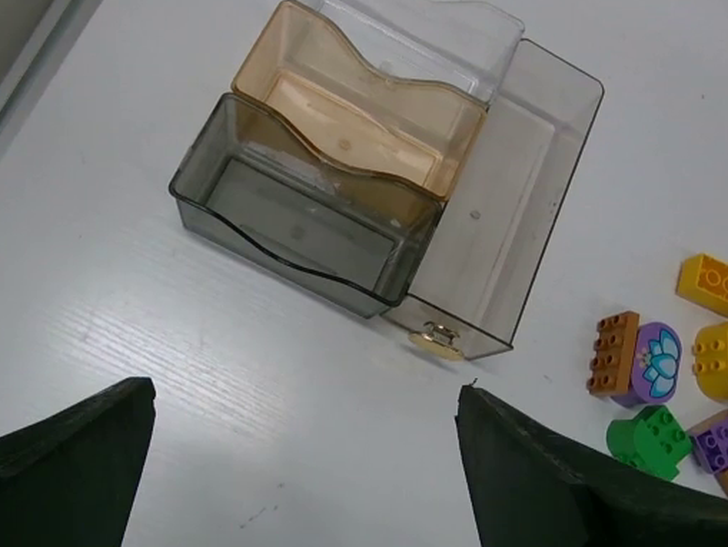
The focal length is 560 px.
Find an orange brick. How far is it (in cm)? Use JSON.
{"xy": [615, 345], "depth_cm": 41.9}
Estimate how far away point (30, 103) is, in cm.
40.0
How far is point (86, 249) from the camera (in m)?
0.387
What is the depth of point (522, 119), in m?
0.468
